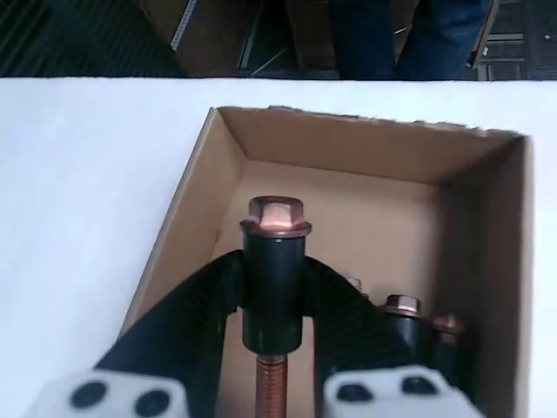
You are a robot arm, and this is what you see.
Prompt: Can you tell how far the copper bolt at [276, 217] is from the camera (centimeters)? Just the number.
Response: 12

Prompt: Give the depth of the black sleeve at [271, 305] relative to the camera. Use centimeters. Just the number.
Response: 12

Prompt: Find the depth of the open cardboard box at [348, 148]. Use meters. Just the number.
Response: 0.22

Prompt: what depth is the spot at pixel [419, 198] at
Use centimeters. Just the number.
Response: 22

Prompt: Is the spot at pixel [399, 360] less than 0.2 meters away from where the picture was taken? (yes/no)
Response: Yes.

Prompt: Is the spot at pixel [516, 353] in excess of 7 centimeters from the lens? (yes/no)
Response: Yes.

